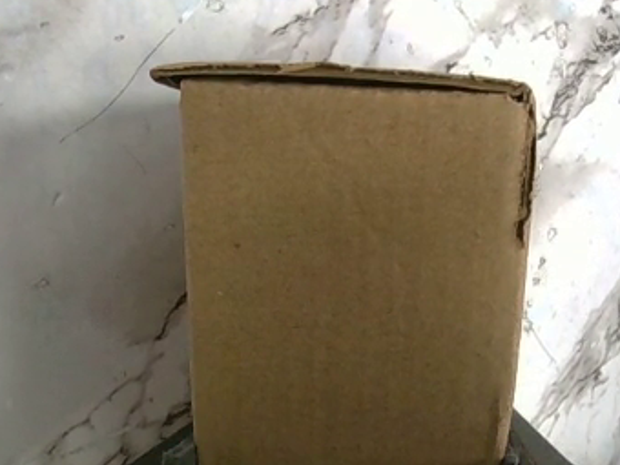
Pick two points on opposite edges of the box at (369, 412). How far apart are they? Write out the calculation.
Actual size ≈ 4.9 cm
Endpoints: (194, 412), (511, 412)
Size in the image = 511 - 194 = 317 px
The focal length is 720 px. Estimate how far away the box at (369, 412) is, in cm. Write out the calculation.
Depth = focal length · actual size / size in the image = 720 · 4.9 / 317 = 11.1 cm
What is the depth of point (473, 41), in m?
0.223
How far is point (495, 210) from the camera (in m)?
0.097
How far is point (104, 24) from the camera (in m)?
0.144
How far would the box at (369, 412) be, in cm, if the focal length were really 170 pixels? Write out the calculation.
Depth = focal length · actual size / size in the image = 170 · 4.9 / 317 = 2.6 cm
